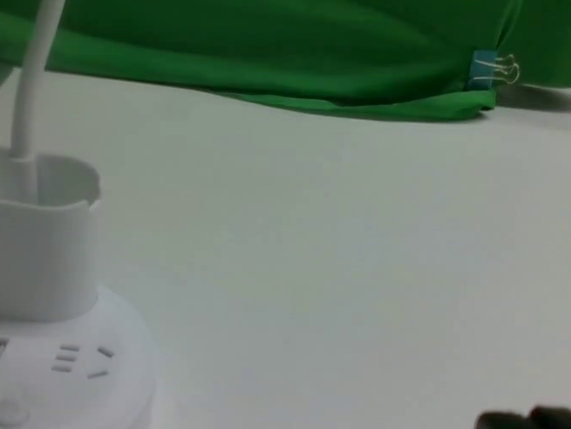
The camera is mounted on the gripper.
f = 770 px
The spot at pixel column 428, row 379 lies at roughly 38 cm from the camera.
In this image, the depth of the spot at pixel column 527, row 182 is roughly 59 cm.
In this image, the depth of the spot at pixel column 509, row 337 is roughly 41 cm.
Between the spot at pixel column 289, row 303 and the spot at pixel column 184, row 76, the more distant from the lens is the spot at pixel column 184, row 76.
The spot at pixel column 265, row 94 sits 66 cm from the camera.
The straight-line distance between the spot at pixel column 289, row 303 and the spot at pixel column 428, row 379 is 8 cm.
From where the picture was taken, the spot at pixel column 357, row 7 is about 64 cm away.
